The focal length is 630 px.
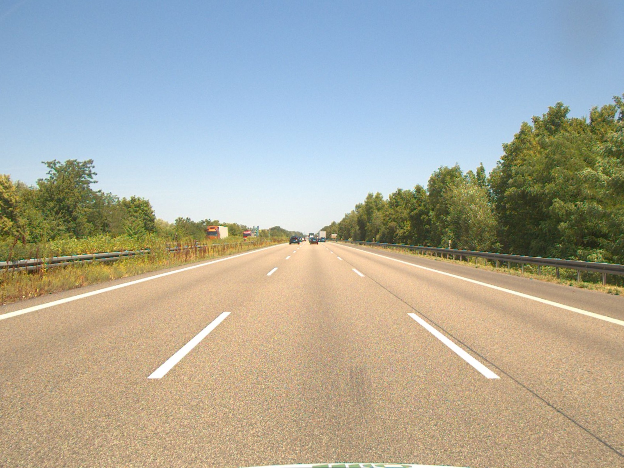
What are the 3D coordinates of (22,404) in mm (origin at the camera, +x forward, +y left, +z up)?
(5837, 2648, -1487)

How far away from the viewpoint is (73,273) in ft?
62.8

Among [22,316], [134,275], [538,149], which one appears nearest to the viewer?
[22,316]

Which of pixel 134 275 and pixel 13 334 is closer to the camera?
pixel 13 334

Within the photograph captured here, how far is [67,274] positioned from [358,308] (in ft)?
32.5

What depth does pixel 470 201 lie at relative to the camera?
46728 mm

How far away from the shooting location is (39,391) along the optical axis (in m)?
6.45

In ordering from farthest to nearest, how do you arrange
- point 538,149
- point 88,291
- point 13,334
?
1. point 538,149
2. point 88,291
3. point 13,334

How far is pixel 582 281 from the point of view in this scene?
22.6 m

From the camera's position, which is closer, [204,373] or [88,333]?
[204,373]

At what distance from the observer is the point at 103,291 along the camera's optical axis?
17508 millimetres

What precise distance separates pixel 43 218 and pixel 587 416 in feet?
275

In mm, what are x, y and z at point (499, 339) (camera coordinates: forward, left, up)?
(9654, -2899, -1560)

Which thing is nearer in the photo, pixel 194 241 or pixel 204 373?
pixel 204 373

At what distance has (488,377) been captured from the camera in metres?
6.99

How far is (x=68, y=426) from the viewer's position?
5156 mm

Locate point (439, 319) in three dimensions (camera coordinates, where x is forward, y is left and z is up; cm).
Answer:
(1199, -244, -157)

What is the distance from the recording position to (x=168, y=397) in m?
6.07

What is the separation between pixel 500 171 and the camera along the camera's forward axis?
52.4 metres

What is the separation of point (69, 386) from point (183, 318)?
5.39 metres

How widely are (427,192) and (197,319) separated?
53125 mm

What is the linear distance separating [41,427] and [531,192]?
107ft

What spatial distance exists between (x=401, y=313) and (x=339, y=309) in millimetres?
1413
